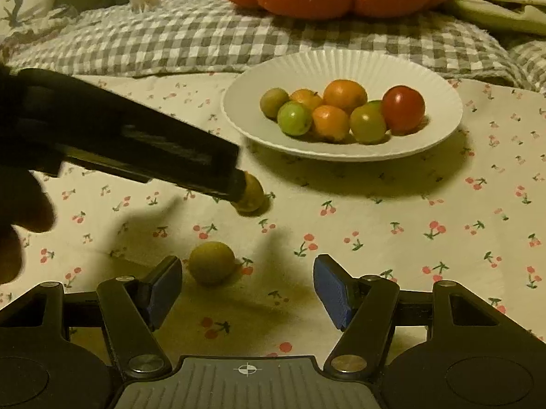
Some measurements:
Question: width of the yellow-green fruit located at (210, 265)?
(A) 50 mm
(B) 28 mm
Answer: (B) 28 mm

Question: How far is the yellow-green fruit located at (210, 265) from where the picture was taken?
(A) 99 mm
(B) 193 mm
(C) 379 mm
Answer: (B) 193 mm

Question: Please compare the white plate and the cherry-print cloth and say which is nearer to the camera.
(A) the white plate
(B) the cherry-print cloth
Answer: (B) the cherry-print cloth

